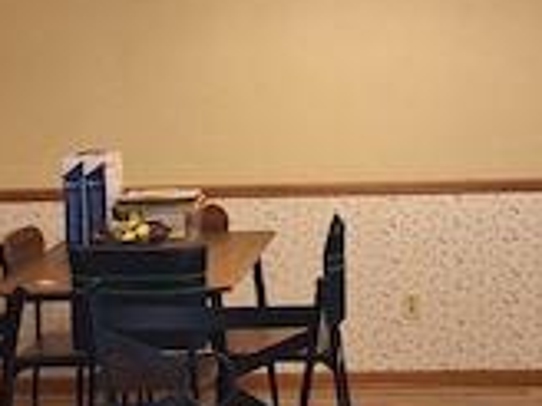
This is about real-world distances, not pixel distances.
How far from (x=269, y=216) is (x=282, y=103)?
0.44 meters

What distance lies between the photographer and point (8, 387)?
9.47 feet

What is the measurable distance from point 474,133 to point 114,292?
215 centimetres

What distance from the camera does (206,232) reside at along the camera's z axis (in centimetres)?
493

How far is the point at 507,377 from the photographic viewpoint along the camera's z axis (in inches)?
226

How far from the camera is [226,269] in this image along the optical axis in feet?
13.9

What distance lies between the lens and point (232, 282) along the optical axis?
4062mm

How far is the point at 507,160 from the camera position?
566 centimetres

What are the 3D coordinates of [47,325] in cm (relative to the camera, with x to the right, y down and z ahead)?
(-86, 47, 581)

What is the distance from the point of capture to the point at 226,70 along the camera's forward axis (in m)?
5.73

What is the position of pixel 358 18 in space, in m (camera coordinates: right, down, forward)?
(0.34, -0.71, 5.65)

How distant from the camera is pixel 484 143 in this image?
5661 millimetres

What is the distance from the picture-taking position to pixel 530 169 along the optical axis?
18.6ft

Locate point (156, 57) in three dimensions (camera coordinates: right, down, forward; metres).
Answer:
(-0.44, -0.57, 5.75)
